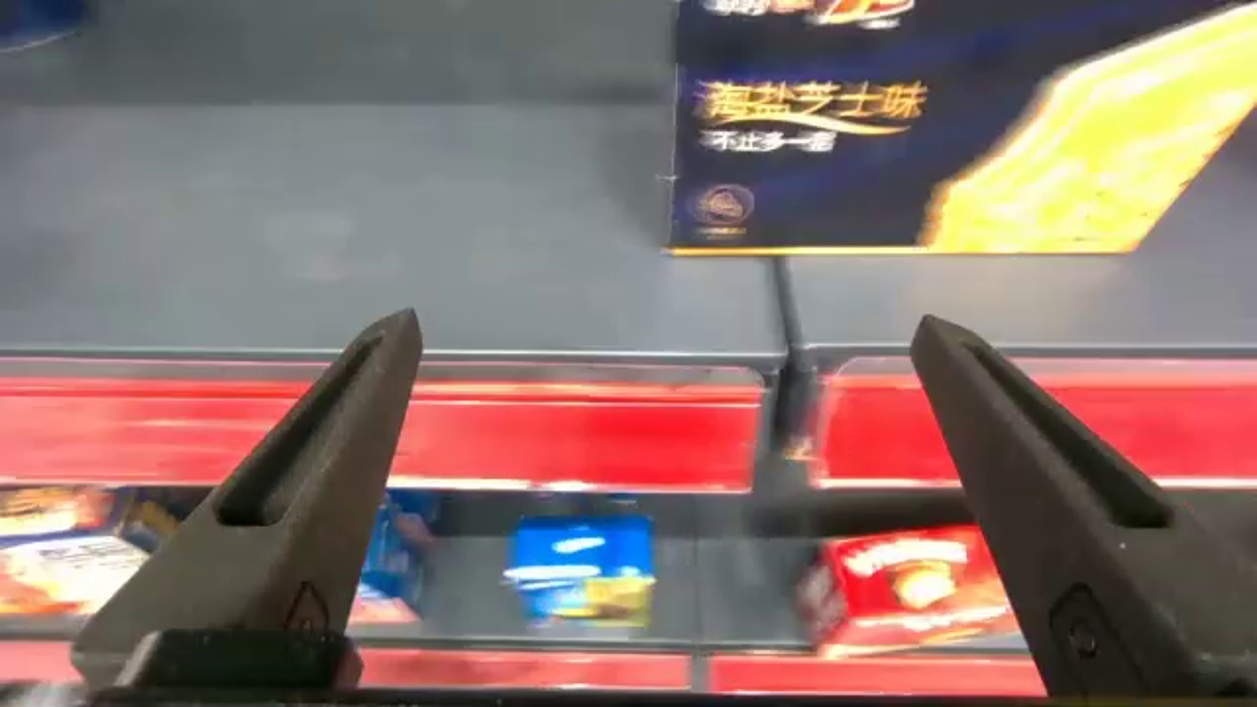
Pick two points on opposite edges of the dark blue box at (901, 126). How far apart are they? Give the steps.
Real size ≈ 16.1 cm
Edges: (676, 126), (1236, 126)
Size in pixels = 1236 - 676 = 560 px
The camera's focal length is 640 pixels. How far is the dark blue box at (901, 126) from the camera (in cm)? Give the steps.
Distance = focal length × real size / size in pixels = 640 × 16.1 / 560 = 18.4 cm
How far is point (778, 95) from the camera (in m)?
0.181
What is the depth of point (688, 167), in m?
0.202
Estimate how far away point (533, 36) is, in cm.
31.4
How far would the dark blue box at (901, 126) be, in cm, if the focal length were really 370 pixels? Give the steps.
Distance = focal length × real size / size in pixels = 370 × 16.1 / 560 = 10.6 cm
